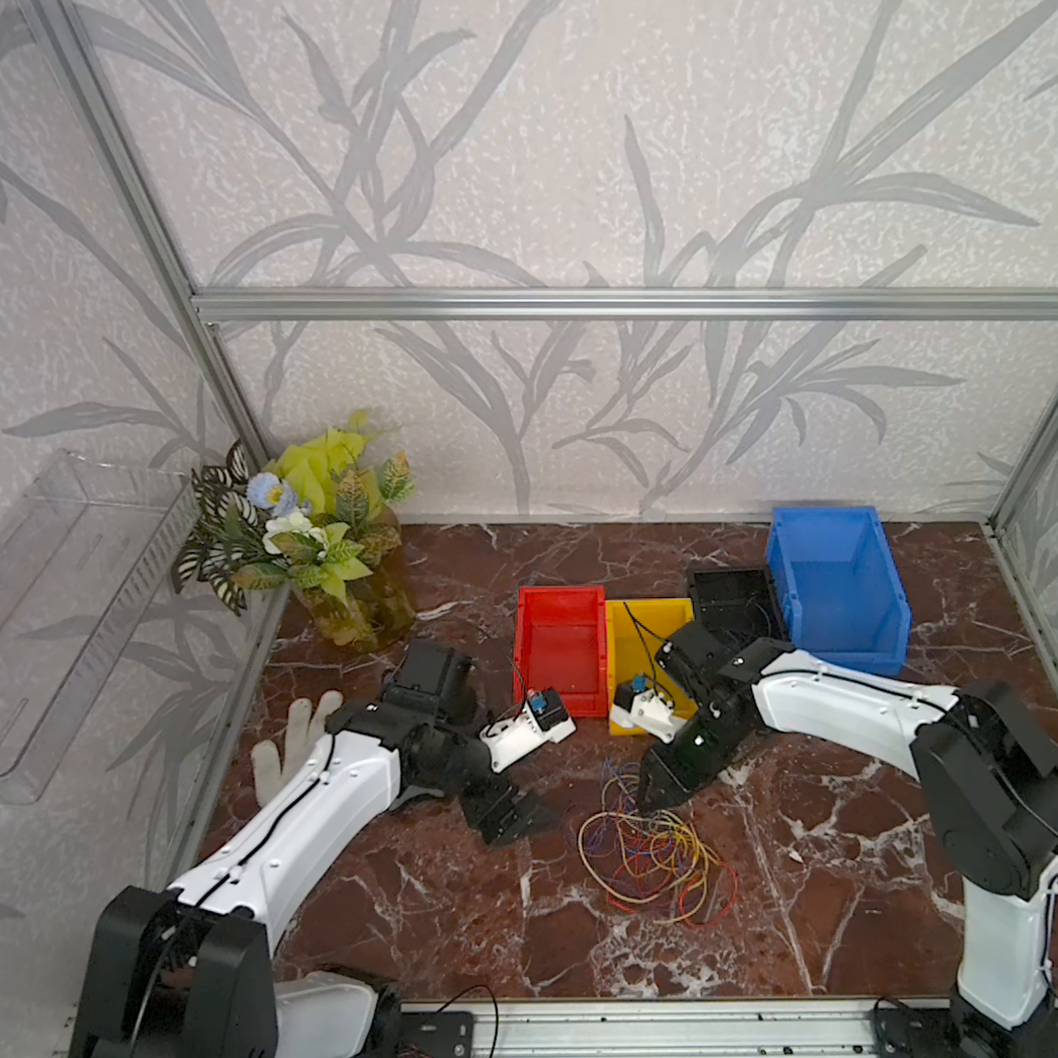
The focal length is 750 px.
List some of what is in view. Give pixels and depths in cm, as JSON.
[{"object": "artificial plant in vase", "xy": [313, 520], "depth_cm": 91.5}]
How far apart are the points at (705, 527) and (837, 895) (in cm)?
59.6
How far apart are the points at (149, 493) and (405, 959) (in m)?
0.62
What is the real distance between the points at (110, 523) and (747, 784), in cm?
80.9
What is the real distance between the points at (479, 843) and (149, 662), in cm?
46.2
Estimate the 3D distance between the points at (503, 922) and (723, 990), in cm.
24.9
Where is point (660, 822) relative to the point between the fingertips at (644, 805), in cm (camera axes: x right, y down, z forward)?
1.8, 1.4, -2.0
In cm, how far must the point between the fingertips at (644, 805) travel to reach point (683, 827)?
5.2
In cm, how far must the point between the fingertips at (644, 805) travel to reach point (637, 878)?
8.1
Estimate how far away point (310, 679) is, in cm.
104.5
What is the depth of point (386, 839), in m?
0.90
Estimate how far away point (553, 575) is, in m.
1.16
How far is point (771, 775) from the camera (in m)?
0.95
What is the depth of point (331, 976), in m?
0.66
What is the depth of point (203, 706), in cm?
102.7
